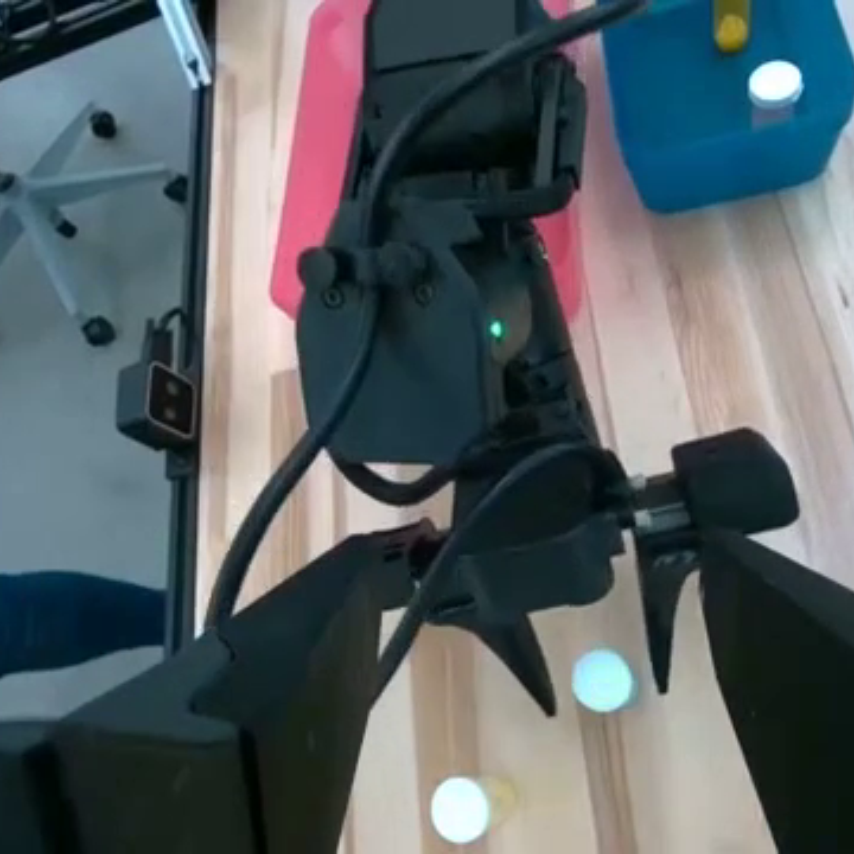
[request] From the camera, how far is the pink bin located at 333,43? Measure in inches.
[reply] 22.5 inches
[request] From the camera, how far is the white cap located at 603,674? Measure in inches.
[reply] 13.4 inches
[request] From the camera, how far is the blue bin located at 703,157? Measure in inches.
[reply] 16.9 inches
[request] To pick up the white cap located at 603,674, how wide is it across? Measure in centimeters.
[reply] 2.6 centimeters
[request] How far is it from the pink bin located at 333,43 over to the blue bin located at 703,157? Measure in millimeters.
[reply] 303 millimeters
